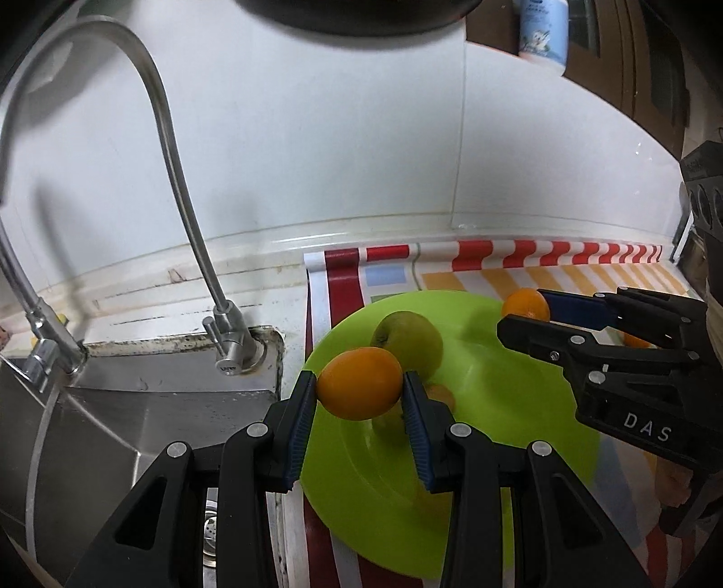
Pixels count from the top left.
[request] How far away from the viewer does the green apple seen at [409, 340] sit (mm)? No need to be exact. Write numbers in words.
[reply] One hundred sixty-six millimetres
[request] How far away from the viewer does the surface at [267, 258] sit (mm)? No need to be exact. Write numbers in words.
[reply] Two hundred sixty-five millimetres
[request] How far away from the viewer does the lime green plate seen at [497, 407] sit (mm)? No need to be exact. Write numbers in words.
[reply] One hundred seventy-two millimetres
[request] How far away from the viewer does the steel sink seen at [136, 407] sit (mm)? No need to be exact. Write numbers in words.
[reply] One hundred ninety-three millimetres
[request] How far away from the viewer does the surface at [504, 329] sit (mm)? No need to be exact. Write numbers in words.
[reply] One hundred thirty millimetres
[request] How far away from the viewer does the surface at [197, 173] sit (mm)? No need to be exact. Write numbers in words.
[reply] Two hundred four millimetres
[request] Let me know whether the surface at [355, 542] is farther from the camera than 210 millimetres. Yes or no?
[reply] No
